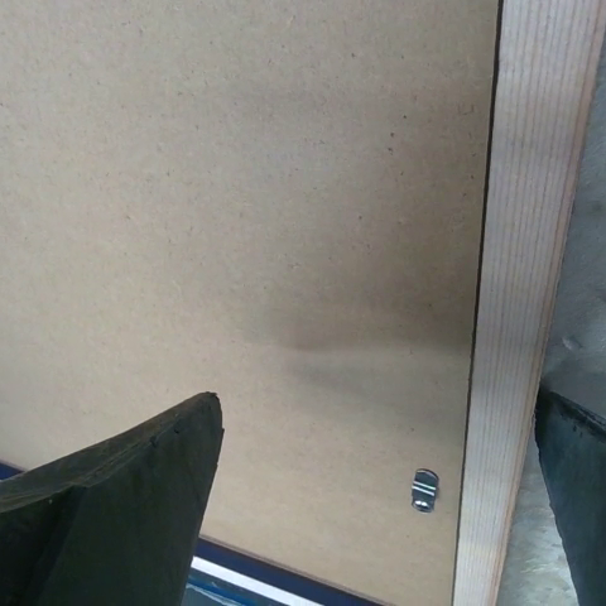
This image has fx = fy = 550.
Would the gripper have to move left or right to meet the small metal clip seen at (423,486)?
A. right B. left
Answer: A
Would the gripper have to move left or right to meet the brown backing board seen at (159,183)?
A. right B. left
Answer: B
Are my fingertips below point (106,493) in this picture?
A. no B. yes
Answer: A
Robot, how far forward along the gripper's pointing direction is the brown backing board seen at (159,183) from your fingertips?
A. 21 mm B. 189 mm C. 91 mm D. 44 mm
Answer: D
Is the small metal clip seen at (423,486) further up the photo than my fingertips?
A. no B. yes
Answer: A
